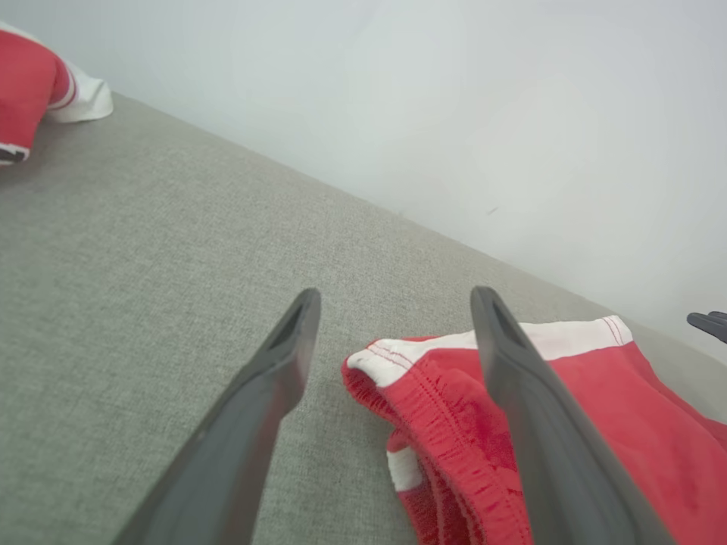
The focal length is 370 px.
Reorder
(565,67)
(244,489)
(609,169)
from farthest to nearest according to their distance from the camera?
(609,169) > (565,67) > (244,489)

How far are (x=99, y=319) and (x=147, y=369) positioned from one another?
32mm

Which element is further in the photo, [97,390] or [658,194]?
[658,194]

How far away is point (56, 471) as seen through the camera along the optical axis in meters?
0.118

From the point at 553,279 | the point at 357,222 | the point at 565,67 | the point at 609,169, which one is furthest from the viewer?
the point at 553,279

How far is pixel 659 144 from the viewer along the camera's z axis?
461mm

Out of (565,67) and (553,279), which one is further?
(553,279)

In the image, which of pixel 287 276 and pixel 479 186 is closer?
pixel 287 276

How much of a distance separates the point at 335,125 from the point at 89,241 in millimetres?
356

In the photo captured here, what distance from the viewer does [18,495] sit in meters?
0.111

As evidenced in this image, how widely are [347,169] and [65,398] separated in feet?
1.419

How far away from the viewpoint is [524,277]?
0.380m

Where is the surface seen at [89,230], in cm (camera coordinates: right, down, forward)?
(-14.0, -2.1, 19.4)

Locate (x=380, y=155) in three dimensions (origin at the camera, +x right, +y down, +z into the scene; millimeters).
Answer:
(24, -158, 499)

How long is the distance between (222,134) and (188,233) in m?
0.333

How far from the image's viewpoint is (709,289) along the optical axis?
579 millimetres

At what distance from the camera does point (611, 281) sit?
23.06 inches

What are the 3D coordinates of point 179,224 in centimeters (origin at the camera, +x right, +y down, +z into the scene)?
(-10.8, -2.8, 22.2)

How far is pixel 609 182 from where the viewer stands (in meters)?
0.494

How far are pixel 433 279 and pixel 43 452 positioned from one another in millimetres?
241

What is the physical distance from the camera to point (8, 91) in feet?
0.589

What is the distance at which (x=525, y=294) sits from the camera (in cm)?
35.0

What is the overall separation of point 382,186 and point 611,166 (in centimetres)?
32.2
